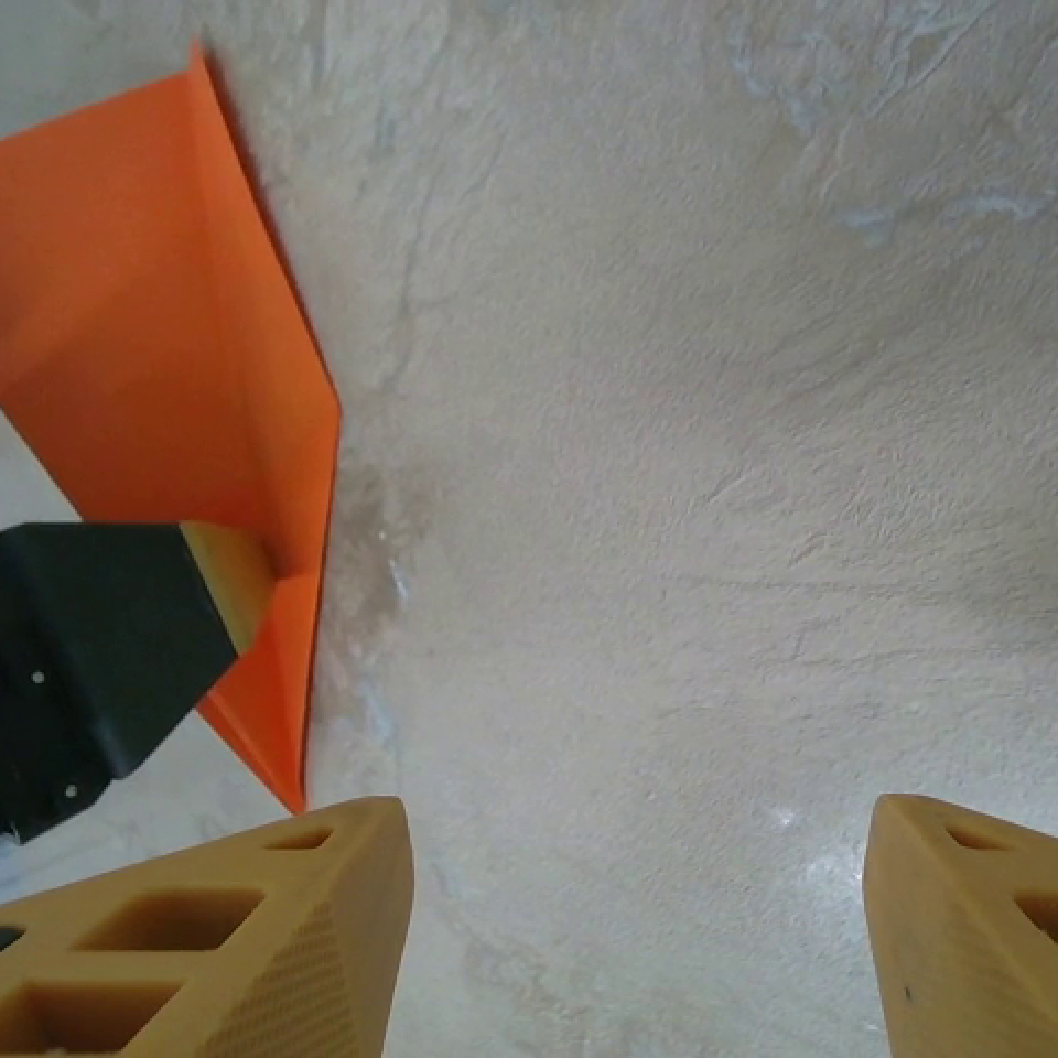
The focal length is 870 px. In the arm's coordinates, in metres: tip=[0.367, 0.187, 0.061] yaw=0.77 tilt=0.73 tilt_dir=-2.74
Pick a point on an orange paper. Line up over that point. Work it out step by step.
Orange paper: at (117, 298)
Spot straight below the gripper: (855, 693)
Error right in the image ≈ -0.202 m
Error up in the image ≈ 0.062 m
Image right, in the arm's axes = (cos(yaw), sin(yaw)) = (cos(0.77), sin(0.77)) = (0.718, 0.696)
Image up, in the arm's axes = (-sin(yaw), cos(yaw)) = (-0.696, 0.718)
Move = error right · image right + error up · image up = -0.202 · (0.718, 0.696) + 0.062 · (-0.696, 0.718) = (-0.188, -0.096) m
Goal = tip + move = (0.367, 0.187) + (-0.188, -0.096) = (0.179, 0.091) m
Distance to move = √((-0.188)² + (-0.096)²) = 0.211 m
Lined up to begin with (within 0.02 m)? 0.211 ≥ 0.02, so no
